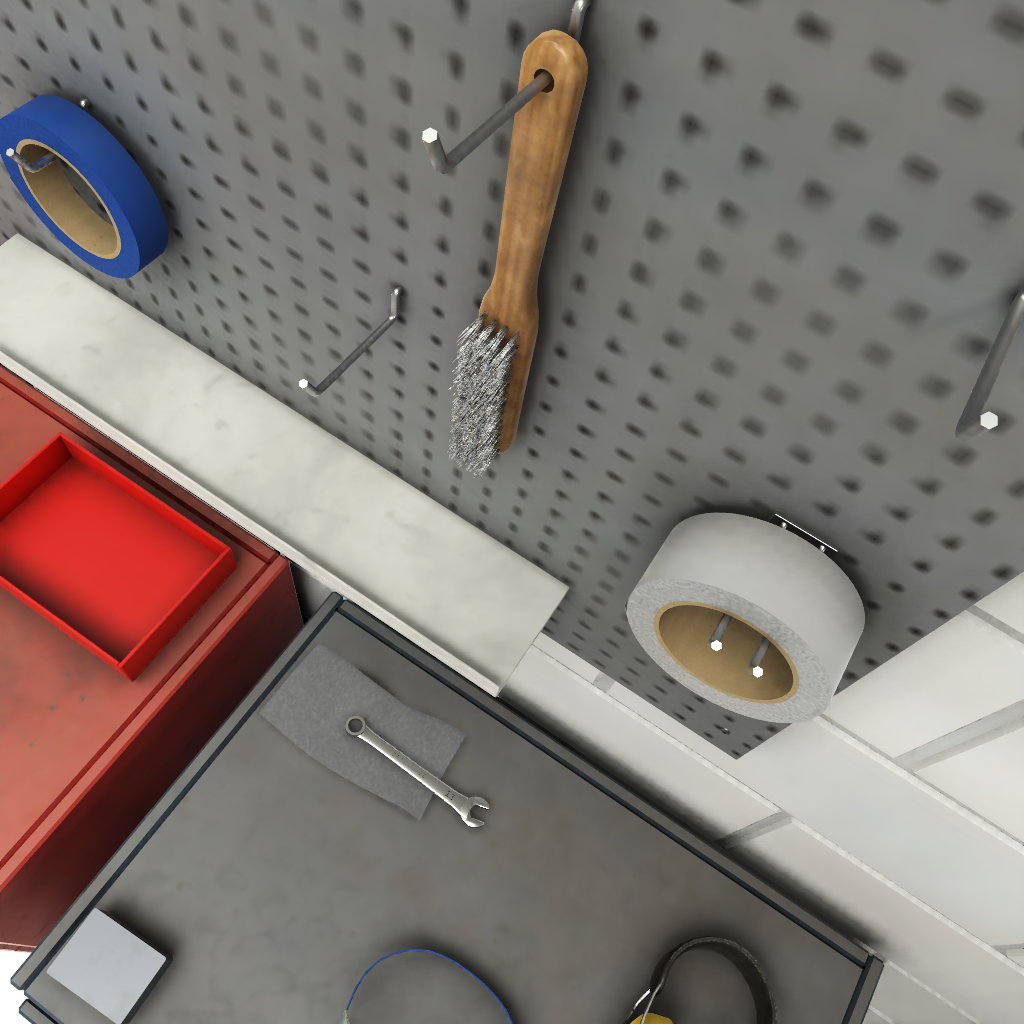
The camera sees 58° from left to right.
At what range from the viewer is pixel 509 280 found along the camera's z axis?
0.413m

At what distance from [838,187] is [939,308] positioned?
5.8 centimetres

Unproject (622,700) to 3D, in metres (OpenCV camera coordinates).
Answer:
(0.101, 0.172, 0.832)

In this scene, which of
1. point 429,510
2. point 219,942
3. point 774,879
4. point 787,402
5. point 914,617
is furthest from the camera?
point 774,879

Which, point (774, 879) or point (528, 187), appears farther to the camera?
point (774, 879)

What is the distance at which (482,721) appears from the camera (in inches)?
37.89

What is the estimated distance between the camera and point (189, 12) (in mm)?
435

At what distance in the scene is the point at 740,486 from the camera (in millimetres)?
467

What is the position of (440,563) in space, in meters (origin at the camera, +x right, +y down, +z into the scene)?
(-0.052, 0.037, 0.662)

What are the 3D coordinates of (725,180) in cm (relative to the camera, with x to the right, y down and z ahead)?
(7.9, -12.3, 33.8)

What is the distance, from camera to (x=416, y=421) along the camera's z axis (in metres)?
0.610

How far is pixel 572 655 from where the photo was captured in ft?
2.693

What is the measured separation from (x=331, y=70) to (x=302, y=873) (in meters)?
0.725

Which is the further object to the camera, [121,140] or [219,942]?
[219,942]

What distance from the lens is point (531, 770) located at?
945 mm

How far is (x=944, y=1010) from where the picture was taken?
97.5 cm

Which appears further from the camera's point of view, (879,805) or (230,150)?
(879,805)

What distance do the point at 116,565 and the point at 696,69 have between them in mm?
862

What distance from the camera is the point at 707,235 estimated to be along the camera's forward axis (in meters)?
0.361

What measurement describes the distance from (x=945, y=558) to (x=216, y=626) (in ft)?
2.503

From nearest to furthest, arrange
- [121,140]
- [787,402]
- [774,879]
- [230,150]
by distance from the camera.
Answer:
1. [787,402]
2. [230,150]
3. [121,140]
4. [774,879]

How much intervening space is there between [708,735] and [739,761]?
0.081 metres

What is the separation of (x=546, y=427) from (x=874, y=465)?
7.46 inches
